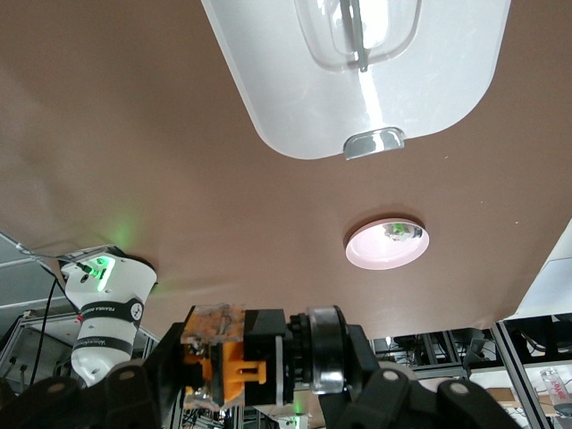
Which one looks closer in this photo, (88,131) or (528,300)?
(88,131)

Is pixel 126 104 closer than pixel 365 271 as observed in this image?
Yes

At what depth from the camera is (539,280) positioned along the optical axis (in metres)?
0.98

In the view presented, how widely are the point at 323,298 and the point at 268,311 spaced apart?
2.875ft

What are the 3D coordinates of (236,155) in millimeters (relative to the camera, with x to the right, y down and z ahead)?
(-88, -104, 580)

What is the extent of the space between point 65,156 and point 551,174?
863mm

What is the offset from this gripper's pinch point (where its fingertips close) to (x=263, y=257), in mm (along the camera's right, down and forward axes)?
(-50, 31, 655)

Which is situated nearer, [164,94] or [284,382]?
[284,382]

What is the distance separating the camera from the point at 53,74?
46.1 centimetres

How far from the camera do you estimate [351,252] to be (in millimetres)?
792

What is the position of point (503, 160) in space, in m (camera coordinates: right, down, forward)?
(0.380, -0.102, 0.608)

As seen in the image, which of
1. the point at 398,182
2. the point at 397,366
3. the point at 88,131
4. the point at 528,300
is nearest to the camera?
the point at 397,366

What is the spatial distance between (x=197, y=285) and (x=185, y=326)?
2.656 feet

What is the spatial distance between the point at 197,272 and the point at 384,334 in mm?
741

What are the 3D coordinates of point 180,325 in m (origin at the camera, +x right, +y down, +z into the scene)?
(-0.047, 0.047, 0.150)

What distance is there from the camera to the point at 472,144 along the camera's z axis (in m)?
0.58

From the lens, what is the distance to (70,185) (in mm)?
619

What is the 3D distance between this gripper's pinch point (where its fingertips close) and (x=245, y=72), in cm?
24.5

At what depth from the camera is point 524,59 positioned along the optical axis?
468 mm

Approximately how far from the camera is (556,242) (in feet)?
2.68

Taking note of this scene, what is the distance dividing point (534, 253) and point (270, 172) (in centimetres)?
70.7

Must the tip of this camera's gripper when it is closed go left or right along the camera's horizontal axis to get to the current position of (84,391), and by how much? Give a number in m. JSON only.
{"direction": "left", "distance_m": 0.054}

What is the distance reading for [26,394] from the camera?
0.330 ft

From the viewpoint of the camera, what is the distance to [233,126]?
534 millimetres

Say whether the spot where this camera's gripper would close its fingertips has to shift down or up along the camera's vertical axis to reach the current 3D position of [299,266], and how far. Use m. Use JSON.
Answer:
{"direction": "down", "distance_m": 0.058}

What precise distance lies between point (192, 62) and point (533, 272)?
0.98 meters

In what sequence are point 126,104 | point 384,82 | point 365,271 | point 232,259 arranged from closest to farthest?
point 384,82
point 126,104
point 232,259
point 365,271
